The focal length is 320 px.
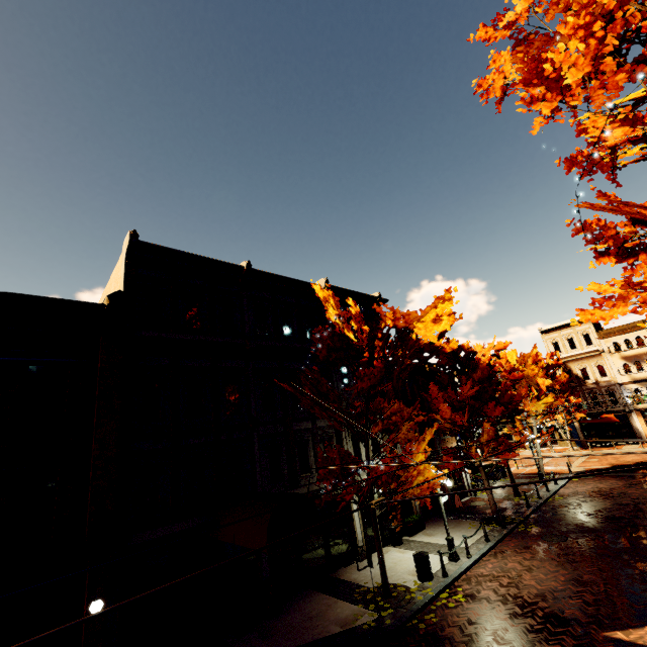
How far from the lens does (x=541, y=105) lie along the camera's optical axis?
22.8 ft

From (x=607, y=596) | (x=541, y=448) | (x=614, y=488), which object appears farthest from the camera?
(x=541, y=448)

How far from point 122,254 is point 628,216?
17.1 meters

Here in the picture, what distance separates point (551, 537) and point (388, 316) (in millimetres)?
13169

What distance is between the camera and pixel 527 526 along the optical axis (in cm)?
1653

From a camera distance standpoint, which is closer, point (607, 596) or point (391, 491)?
point (607, 596)

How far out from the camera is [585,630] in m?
8.65

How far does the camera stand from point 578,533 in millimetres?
14727

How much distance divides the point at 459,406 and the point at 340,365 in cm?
1039

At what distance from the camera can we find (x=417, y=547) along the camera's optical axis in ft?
51.4

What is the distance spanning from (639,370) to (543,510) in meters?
27.5

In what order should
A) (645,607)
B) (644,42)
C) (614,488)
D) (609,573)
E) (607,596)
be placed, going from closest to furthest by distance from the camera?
1. (644,42)
2. (645,607)
3. (607,596)
4. (609,573)
5. (614,488)

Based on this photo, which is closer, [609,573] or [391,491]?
[609,573]

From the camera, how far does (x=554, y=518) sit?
55.9 feet

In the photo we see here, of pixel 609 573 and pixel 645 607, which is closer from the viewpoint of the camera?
pixel 645 607

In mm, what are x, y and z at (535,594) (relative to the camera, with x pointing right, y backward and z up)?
(6925, -10578, -8876)

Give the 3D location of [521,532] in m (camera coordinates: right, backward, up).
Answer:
(9.70, -15.88, -10.24)

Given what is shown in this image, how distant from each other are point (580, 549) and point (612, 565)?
167cm

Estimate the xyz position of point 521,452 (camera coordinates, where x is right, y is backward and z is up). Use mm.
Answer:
(24686, -40406, -16099)

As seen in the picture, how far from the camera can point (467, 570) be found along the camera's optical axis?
42.1ft

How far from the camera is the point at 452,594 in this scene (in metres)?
11.3

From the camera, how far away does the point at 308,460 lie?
15.5 m

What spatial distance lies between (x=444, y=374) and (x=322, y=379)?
1065cm
